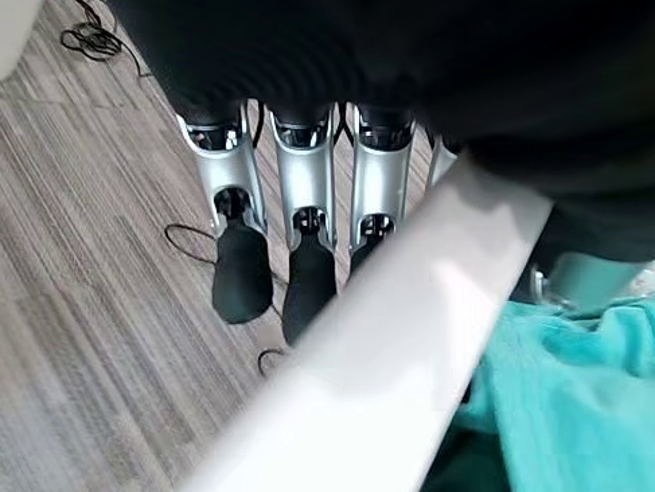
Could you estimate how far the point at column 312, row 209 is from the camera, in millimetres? ~148 millimetres.
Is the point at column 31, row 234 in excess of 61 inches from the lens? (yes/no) No.
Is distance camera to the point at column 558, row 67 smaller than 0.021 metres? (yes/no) No.
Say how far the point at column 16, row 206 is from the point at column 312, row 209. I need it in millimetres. ~749 millimetres.
